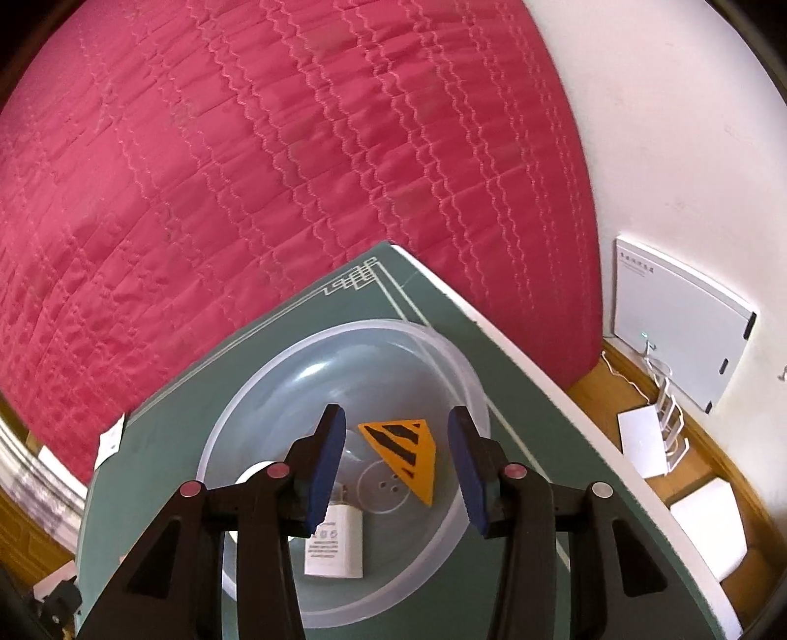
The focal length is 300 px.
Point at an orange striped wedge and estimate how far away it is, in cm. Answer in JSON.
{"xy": [406, 456], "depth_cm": 14.4}
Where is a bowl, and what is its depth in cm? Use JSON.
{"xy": [276, 409], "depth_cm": 24.8}
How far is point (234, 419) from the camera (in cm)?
23.1
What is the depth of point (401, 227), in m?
0.465
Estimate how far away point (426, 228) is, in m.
0.474
